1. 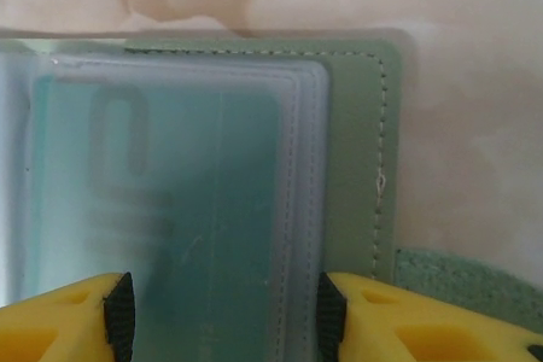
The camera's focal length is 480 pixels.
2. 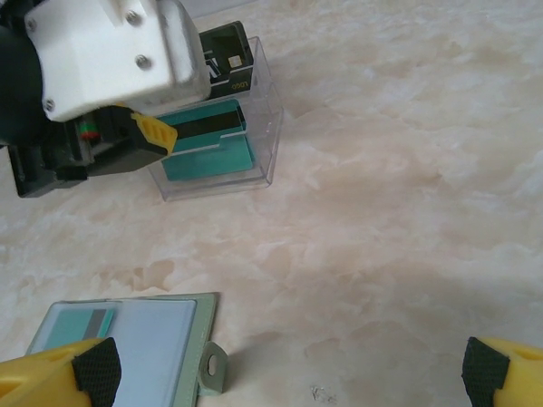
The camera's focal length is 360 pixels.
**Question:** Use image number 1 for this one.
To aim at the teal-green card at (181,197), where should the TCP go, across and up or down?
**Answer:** Move the gripper 0.4 inches to the left and 0.6 inches up.

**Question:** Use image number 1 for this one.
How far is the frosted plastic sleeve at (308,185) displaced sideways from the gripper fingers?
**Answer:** Approximately 0.6 inches to the right.

